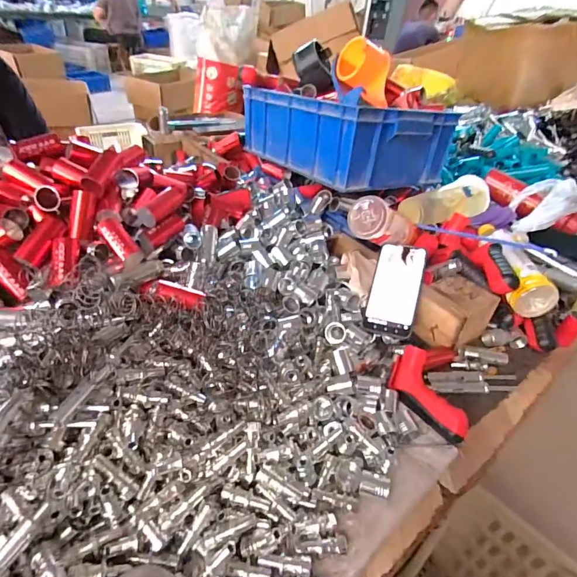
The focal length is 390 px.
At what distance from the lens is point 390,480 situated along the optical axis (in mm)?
450

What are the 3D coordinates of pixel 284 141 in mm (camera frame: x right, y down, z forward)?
(-9, -311, 820)

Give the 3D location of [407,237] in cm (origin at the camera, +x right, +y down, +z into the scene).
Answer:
(20.7, -8.9, 67.6)

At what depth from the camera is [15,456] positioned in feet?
1.198

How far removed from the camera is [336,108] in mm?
667

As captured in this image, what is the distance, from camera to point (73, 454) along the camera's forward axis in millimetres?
379

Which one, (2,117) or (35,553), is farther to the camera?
(2,117)

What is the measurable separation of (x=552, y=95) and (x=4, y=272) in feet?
6.895

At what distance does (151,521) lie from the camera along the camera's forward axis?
0.378 metres

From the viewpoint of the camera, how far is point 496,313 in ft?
2.123

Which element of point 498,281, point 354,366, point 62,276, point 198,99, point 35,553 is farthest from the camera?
point 198,99

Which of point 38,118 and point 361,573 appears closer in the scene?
point 361,573

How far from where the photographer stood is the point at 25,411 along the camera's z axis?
377mm

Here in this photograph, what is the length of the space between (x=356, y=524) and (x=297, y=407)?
139mm

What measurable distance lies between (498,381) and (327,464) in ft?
1.039

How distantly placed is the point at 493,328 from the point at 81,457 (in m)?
0.630

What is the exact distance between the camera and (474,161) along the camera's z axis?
3.517 feet

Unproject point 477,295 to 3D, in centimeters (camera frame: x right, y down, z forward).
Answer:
(30.0, 1.2, 61.4)

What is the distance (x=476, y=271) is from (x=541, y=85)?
152.6 centimetres

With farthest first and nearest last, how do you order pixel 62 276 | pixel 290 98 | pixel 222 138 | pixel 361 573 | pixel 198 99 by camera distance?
pixel 198 99 → pixel 222 138 → pixel 290 98 → pixel 62 276 → pixel 361 573

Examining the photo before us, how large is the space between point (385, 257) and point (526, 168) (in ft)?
2.300

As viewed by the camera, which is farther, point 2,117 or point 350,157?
point 2,117

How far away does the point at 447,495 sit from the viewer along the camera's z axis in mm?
462
